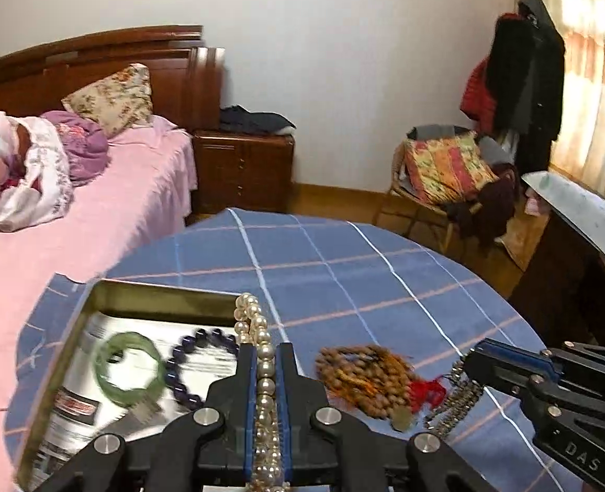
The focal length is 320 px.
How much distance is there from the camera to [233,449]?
0.07 metres

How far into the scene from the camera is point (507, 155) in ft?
4.29

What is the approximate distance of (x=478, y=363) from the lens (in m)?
0.15

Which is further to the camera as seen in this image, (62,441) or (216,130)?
(216,130)

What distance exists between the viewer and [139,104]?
4.345 ft

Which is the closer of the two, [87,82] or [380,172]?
[87,82]

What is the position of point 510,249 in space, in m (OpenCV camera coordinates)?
(1.504, -0.004, 1.977)

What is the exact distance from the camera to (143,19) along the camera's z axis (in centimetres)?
138.2

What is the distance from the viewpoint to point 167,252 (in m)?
0.37

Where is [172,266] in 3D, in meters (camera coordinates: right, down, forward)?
(-0.148, 0.022, 0.347)

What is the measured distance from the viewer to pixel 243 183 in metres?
1.67

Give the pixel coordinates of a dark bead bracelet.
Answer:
[186, 369]

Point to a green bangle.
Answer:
(127, 368)

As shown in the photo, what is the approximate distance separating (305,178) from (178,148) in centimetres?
102.2

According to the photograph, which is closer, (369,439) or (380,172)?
(369,439)

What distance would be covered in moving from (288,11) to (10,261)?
6.161 ft

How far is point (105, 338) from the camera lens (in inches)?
9.27

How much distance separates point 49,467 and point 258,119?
181.8cm

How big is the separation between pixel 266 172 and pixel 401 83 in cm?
115.2
